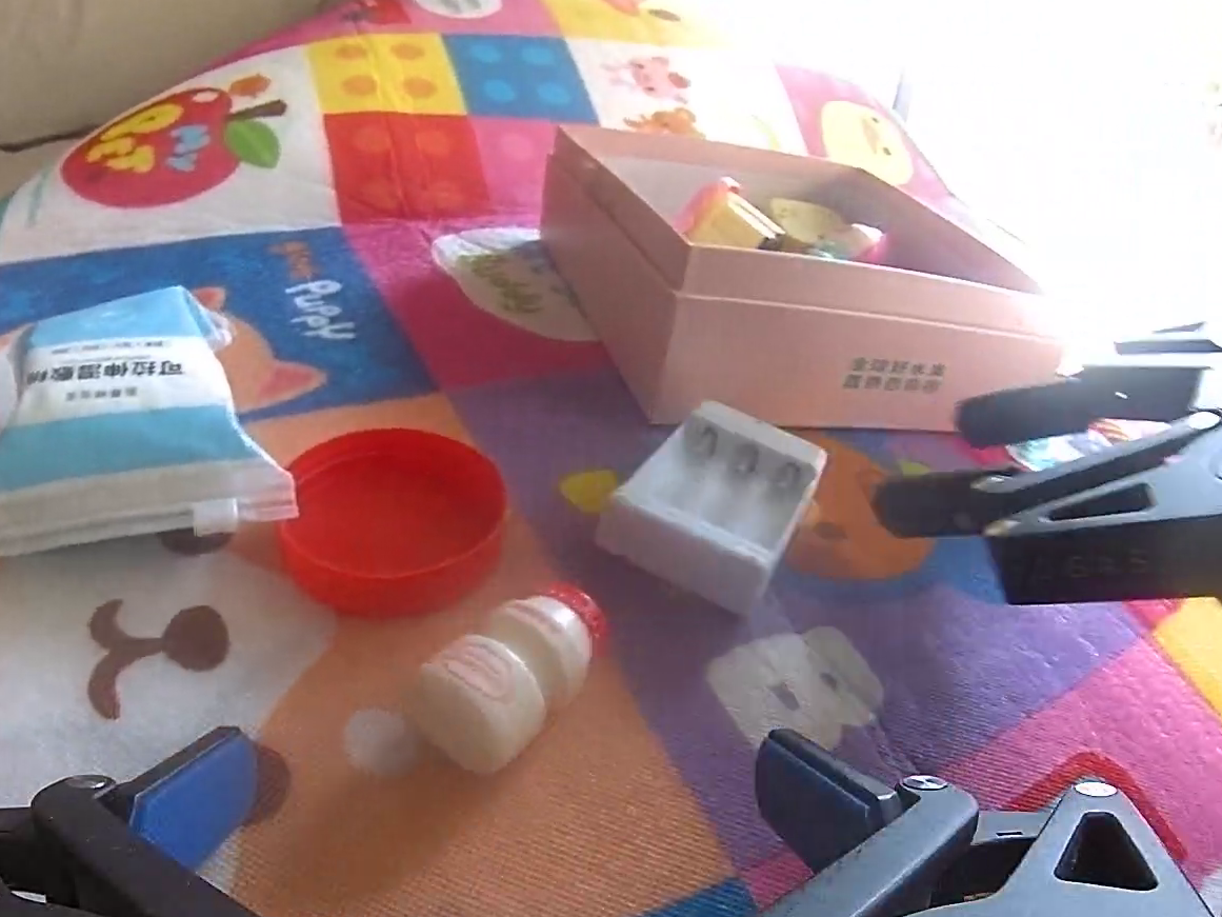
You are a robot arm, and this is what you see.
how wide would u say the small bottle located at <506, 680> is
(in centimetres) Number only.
2.4
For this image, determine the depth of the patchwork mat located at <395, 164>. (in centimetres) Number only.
43.2
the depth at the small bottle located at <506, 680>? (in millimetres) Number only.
152
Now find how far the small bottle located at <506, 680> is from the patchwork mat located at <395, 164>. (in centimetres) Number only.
38.4
